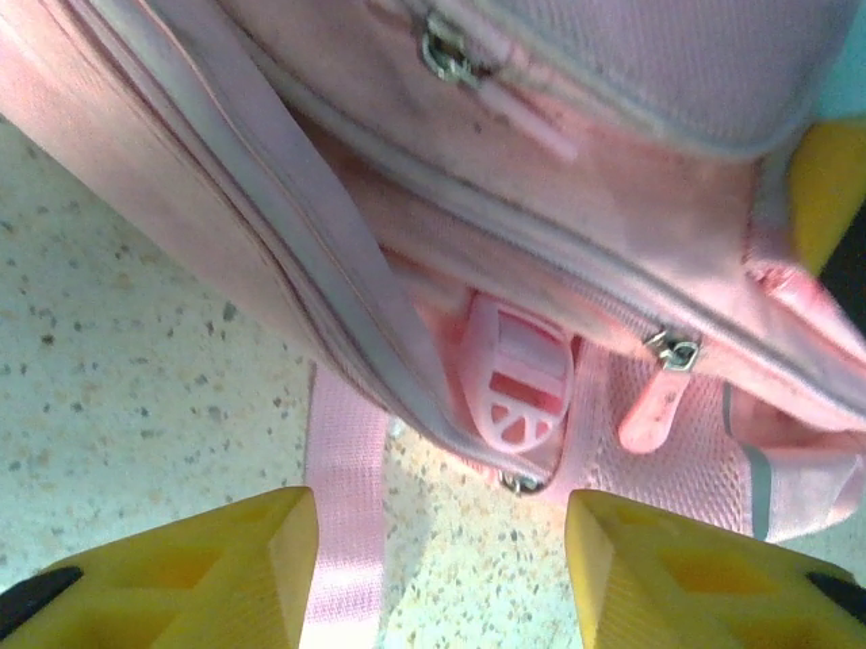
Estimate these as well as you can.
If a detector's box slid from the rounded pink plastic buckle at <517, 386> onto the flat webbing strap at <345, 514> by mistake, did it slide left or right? Left.
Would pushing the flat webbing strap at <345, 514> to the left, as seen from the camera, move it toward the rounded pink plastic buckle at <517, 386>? No.
